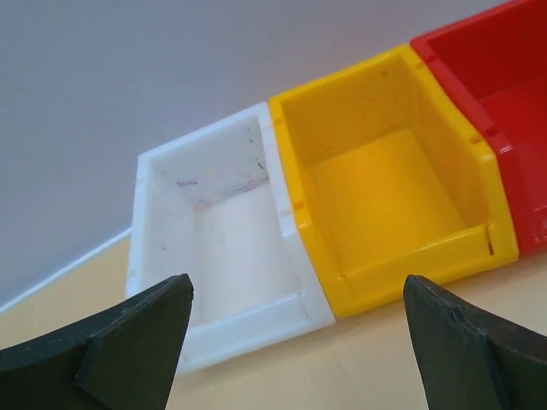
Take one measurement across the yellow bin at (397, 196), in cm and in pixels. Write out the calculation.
Actual span: about 12.1 cm
Edges: (293, 208), (486, 143)
Span in the image = sqrt((486 - 293)^2 + (208 - 143)^2) = 204 px
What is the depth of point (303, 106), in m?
0.319
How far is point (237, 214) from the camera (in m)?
0.367
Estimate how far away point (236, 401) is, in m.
0.275
